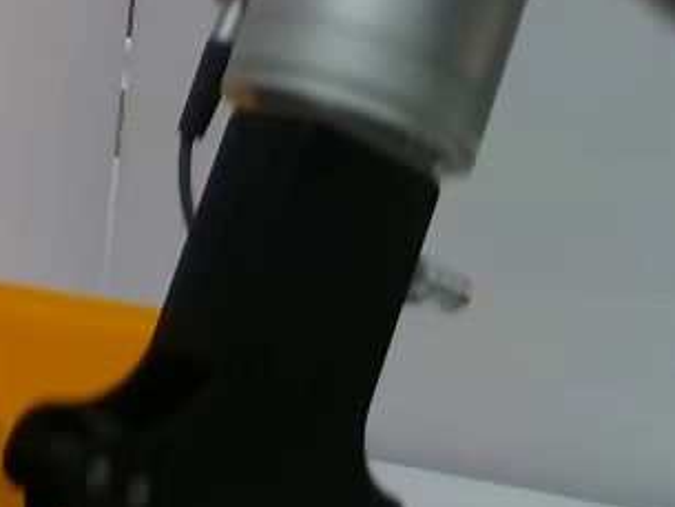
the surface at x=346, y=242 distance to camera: 26.0 centimetres.
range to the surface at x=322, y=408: 26.5 centimetres.
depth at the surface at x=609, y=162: 78.6 centimetres.
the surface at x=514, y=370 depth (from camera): 80.3 centimetres.
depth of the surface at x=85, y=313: 52.1 centimetres.
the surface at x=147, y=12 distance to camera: 87.1 centimetres.
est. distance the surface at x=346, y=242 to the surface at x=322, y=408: 3.3 centimetres.
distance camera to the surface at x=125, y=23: 87.5 centimetres.
